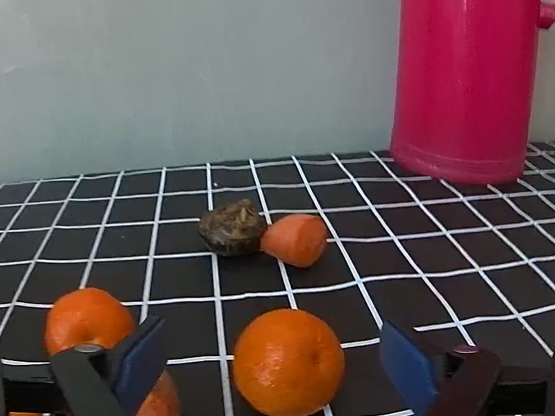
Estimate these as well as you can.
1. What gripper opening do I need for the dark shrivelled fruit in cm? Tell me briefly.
For the dark shrivelled fruit, the width is 4.0 centimetres.
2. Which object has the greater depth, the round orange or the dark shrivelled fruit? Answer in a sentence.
Looking at the round orange and the dark shrivelled fruit, the one further back is the dark shrivelled fruit.
